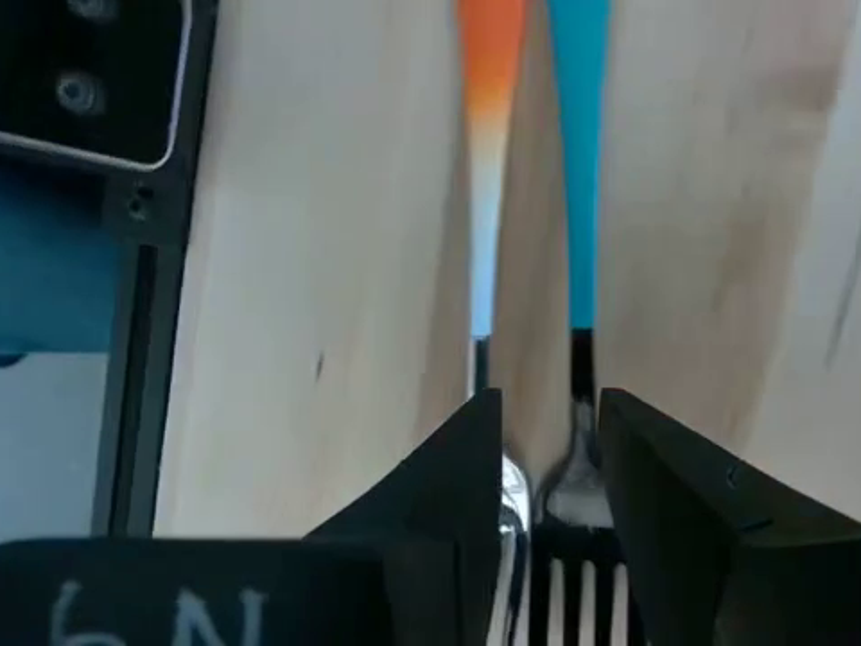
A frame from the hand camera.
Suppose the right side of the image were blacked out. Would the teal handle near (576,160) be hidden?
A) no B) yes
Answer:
B)
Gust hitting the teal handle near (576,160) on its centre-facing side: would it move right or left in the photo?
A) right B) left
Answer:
A)
